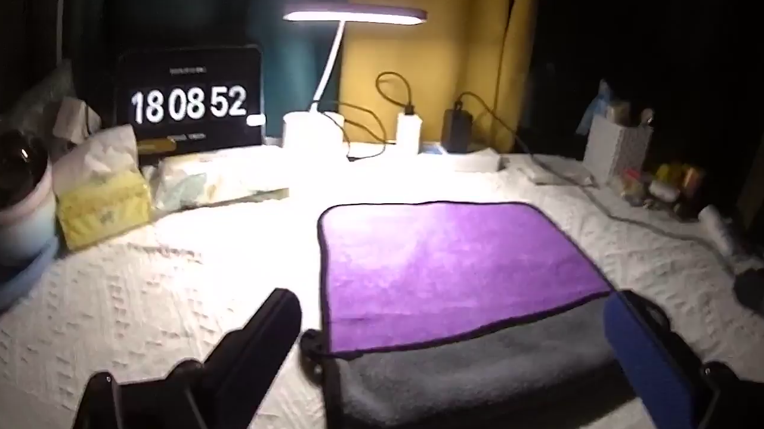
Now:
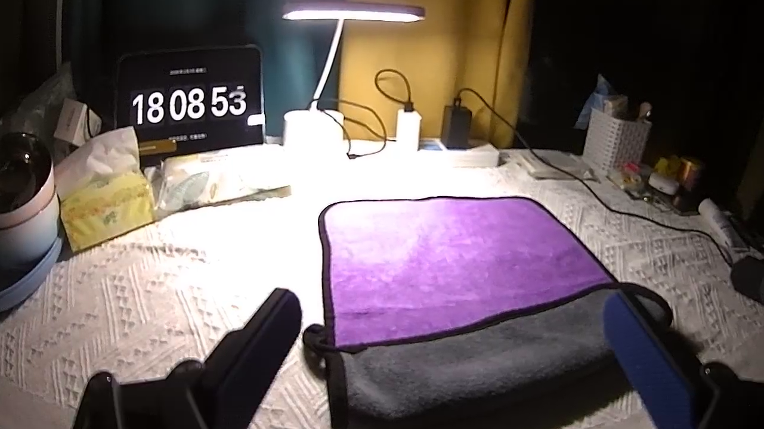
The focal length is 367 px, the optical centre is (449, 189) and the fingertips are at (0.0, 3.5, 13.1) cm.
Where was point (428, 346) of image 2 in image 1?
[425, 353]
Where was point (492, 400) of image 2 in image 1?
[488, 410]
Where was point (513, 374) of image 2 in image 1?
[510, 383]
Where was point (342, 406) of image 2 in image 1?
[337, 413]
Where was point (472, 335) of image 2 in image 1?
[468, 343]
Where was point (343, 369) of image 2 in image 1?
[338, 376]
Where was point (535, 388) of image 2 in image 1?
[532, 398]
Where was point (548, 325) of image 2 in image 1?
[547, 333]
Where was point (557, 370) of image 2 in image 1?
[555, 380]
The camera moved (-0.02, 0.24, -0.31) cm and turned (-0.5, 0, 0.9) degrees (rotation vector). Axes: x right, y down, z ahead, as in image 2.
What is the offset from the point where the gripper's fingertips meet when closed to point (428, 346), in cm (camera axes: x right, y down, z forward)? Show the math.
Same point in image 1: (425, 353)
Lens distortion: small
With the camera's turn undone = (425, 353) rotated by (0.5, 0, -0.9) degrees = (428, 350)
Shift in y = 350 - 346 = 4 px, too small to triangulate
Depth by eye ≈ 25.6 cm
Right of the camera ≈ -1.5 cm
Down from the camera ≈ 11.8 cm
Offset = (right, down, depth) - fingertips = (-1.5, 11.8, 25.6) - (0.0, 3.5, 13.1) = (-1.5, 8.3, 12.5) cm
Between the fingers? no
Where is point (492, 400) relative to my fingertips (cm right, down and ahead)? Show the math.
Same point in image 1: (488, 410)
Lens distortion: too large to triangulate
Depth by eye ≈ 21.0 cm
Right of the camera ≈ 2.8 cm
Down from the camera ≈ 13.8 cm
Offset = (right, down, depth) - fingertips = (2.8, 13.8, 21.0) - (0.0, 3.5, 13.1) = (2.8, 10.3, 7.9) cm
Between the fingers? no
